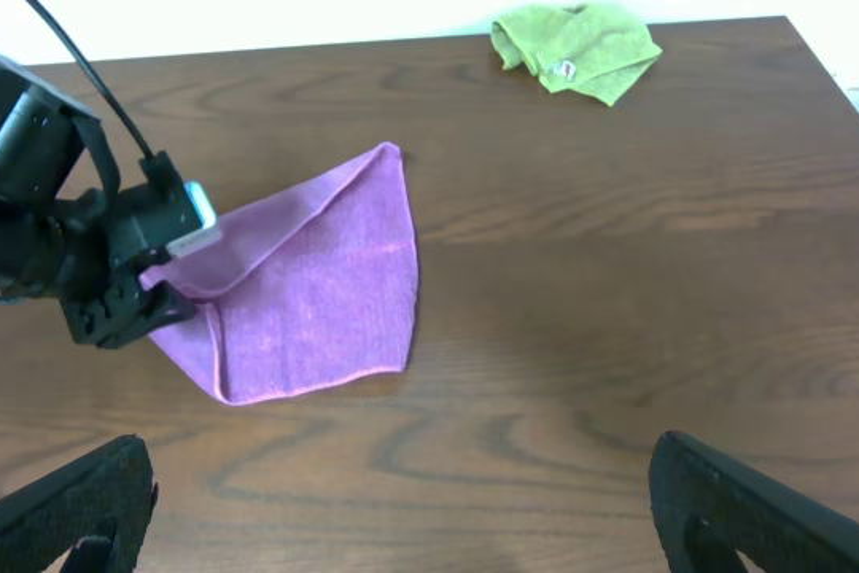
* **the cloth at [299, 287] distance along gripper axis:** 39 cm
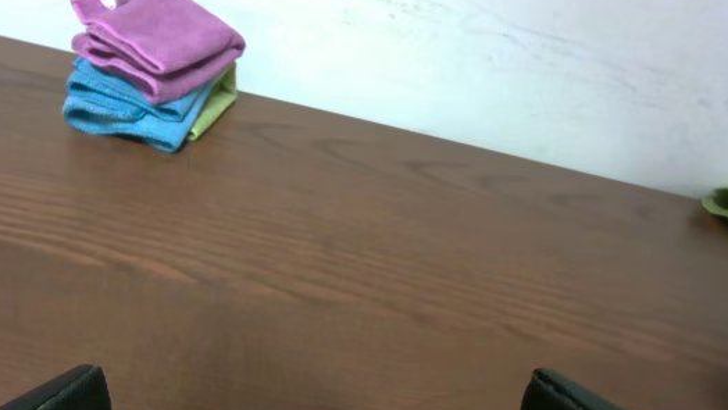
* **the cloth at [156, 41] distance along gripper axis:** 38 cm
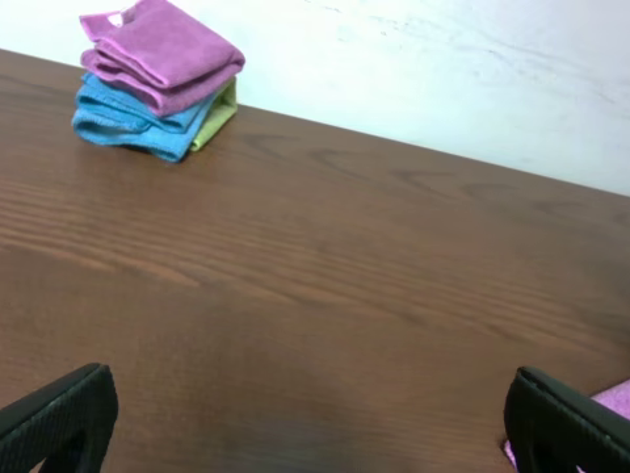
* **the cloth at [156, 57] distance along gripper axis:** 37 cm
